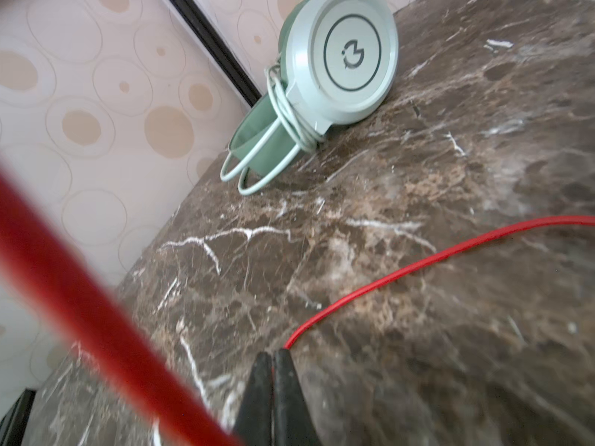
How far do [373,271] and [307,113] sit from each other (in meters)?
0.14

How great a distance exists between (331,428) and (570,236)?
0.12m

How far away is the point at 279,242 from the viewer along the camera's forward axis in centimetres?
20.9

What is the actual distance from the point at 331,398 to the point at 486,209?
109 millimetres

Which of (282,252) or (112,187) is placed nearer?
(282,252)

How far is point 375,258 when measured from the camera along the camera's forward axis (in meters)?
0.15

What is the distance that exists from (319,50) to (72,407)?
427 mm

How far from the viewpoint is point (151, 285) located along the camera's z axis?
0.33 metres

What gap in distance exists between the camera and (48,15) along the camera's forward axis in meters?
0.39

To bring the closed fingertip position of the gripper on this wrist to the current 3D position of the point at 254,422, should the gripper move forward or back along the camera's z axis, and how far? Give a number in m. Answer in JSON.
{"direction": "back", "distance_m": 0.033}

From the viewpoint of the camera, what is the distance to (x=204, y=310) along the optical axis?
0.22m

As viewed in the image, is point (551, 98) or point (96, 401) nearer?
point (551, 98)

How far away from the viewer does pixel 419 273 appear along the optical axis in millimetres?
127

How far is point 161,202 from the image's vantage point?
20.83 inches

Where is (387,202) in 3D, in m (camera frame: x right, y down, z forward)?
(0.056, -0.012, 0.165)

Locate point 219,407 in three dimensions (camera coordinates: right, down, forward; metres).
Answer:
(-0.047, 0.104, 0.146)

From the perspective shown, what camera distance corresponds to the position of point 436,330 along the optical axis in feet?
0.35

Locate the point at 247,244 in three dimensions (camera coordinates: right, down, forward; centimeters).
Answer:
(-4.9, 1.9, 23.7)

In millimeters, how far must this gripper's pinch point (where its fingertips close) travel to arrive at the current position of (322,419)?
42

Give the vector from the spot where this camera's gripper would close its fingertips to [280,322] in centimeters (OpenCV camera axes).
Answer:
(-0.1, 0.9, 6.4)

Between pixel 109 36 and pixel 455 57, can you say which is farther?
pixel 109 36

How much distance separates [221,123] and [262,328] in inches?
22.23

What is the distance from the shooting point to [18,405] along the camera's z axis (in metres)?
0.37

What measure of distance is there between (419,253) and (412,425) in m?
0.07

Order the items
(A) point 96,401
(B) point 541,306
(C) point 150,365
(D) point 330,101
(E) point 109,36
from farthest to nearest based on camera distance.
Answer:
1. (E) point 109,36
2. (A) point 96,401
3. (D) point 330,101
4. (B) point 541,306
5. (C) point 150,365

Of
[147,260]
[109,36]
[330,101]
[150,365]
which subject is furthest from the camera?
[109,36]

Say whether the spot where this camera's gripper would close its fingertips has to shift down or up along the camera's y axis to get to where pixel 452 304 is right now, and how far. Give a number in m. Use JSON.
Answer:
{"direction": "up", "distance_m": 0.018}
